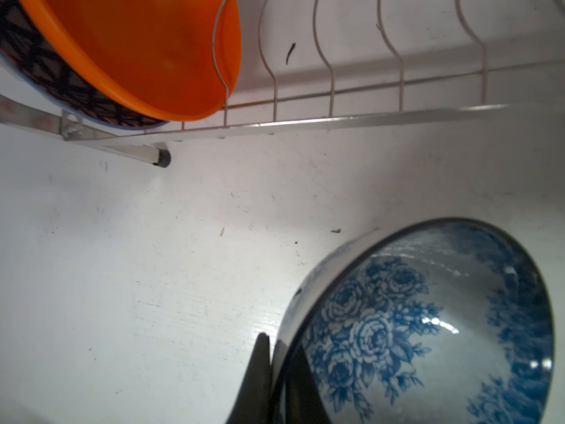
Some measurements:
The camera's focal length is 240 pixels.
Input: the depth at the floral bowl located at 417,330?
Output: About 4.9 inches
Input: What distance separates pixel 111,346 from the floral bowl located at 417,330?
Output: About 11.7 inches
Input: Let me know how far beyond pixel 412,327 pixel 261,80 sits along the viewing direction.
Output: About 2.7 inches
Input: Say which is nearer to the lens: pixel 336,364 or pixel 70,207.
Output: Pixel 336,364
Input: Looking at this photo, what's the depth of pixel 227,281?
Output: About 8.2 inches
Input: Guess how far pixel 498,188 is from the lens.
Output: About 5.8 inches
Input: How far is pixel 336,364 away from pixel 227,281?
Output: About 4.6 inches
